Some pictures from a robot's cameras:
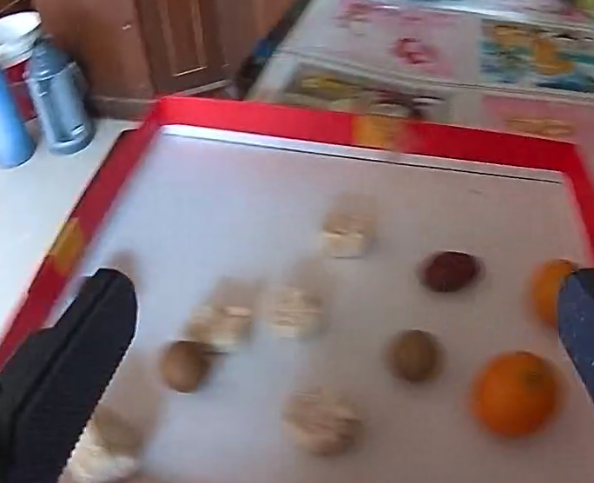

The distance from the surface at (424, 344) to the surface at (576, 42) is 37.4 cm.
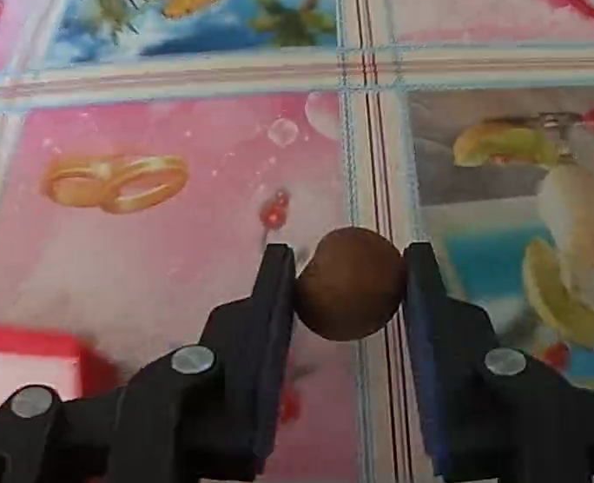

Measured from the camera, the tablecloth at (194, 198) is 16.6 cm away.
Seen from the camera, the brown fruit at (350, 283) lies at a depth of 11.4 cm.
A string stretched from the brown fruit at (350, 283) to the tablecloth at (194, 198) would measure 7.2 cm.
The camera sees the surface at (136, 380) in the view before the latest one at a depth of 21.7 cm.
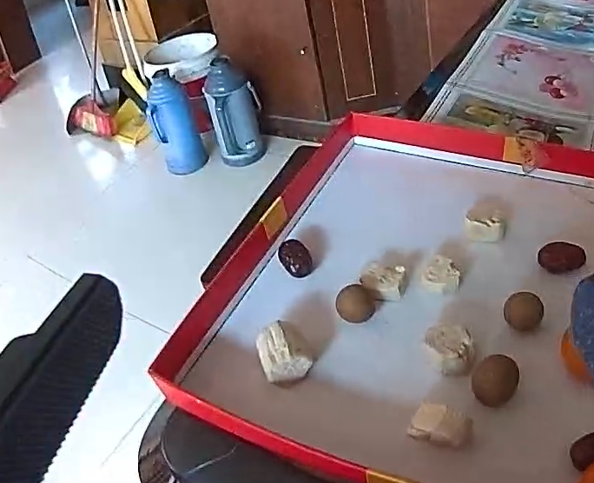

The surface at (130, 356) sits 128.1 cm from the camera.
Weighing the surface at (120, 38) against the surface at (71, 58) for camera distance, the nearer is the surface at (120, 38).
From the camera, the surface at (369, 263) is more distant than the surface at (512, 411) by 9.0 cm.
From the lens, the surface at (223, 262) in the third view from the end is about 26.1 cm away.
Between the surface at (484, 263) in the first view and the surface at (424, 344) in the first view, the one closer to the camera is the surface at (424, 344) in the first view.
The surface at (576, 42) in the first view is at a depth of 42.4 cm.
